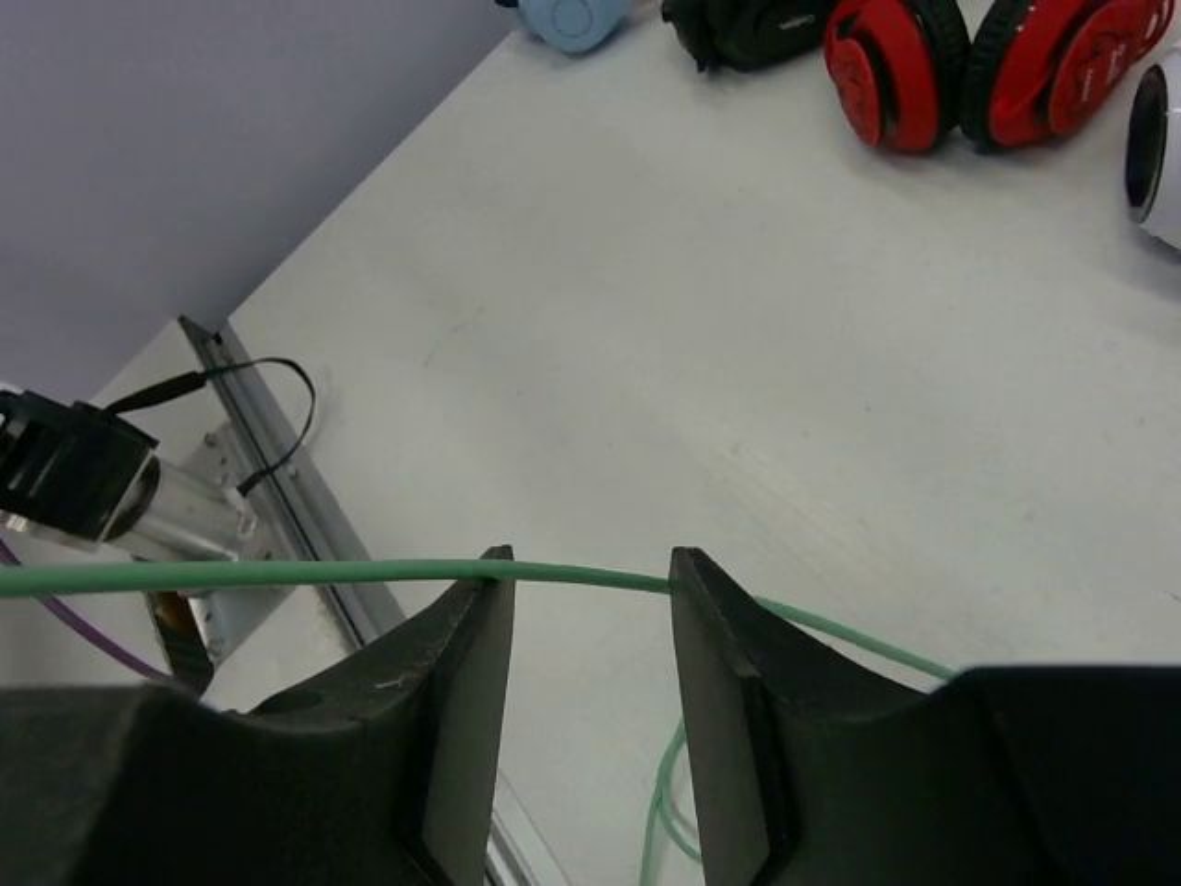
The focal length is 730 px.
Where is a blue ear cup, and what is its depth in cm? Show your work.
Location: (572, 26)
Opposite edges: (528, 26), (617, 26)
Span in pixels = 617 - 528 = 89 px
Real span: about 7.4 cm
Distance from the camera = focal length * real span / span in pixels = 730 * 7.4 / 89 = 60.7 cm
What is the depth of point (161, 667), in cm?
51.4
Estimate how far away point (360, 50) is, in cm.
65.9
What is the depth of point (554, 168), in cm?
57.5
